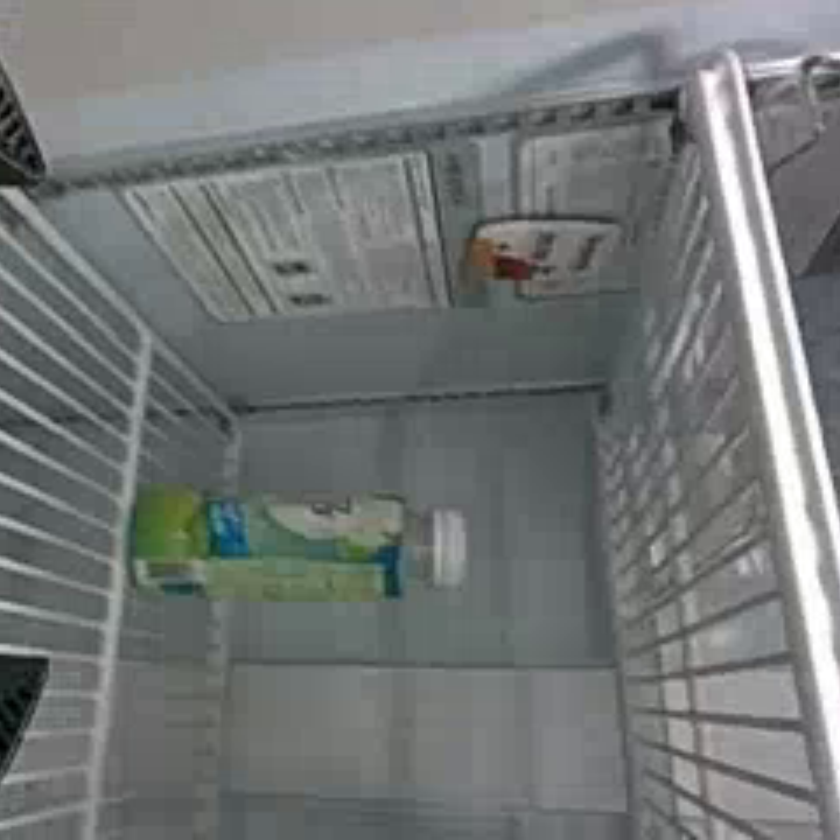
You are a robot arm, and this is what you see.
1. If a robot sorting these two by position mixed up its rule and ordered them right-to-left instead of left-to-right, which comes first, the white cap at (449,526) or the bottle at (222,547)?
the white cap
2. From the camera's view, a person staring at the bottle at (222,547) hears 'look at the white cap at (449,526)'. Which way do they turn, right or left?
right
